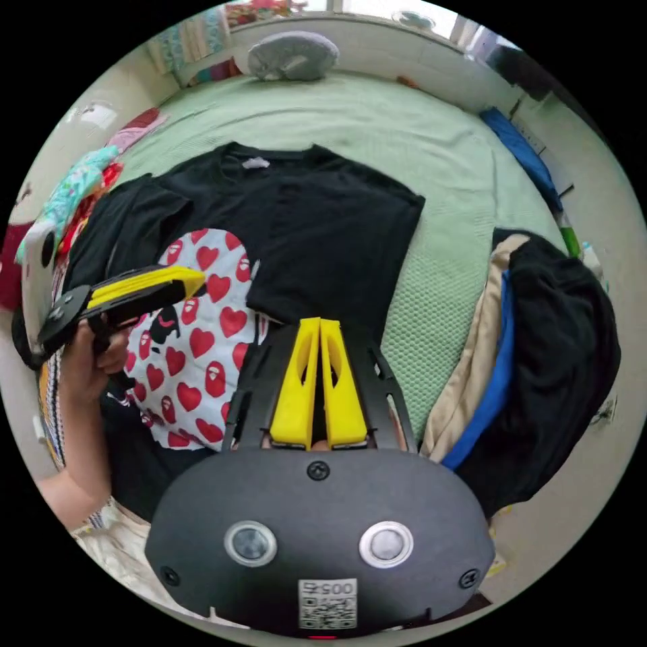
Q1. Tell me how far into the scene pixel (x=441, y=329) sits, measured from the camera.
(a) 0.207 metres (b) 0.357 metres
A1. (a)

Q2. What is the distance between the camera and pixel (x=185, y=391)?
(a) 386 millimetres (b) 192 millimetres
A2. (b)

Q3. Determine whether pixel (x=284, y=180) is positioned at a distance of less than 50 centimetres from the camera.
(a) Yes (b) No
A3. (a)

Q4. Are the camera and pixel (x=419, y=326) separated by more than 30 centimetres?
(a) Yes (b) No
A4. (b)

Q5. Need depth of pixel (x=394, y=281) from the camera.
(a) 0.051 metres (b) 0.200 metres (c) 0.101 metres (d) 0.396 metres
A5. (b)

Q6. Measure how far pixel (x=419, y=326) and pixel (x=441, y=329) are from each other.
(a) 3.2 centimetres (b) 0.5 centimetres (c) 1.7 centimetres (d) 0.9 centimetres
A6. (a)

